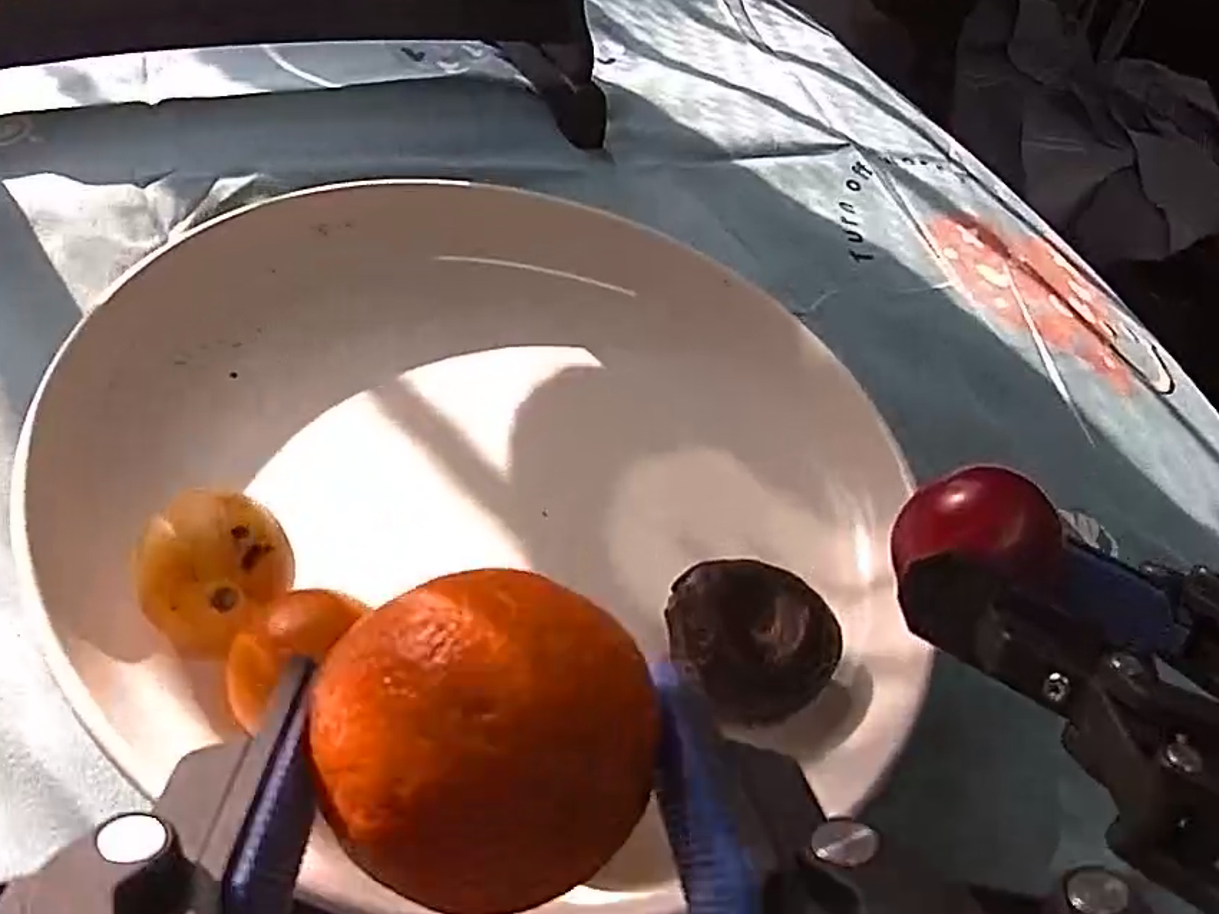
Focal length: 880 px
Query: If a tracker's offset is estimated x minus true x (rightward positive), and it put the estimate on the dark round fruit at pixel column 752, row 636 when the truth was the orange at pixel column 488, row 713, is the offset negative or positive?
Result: Positive
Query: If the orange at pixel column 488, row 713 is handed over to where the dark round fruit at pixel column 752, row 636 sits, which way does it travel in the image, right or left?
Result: Right
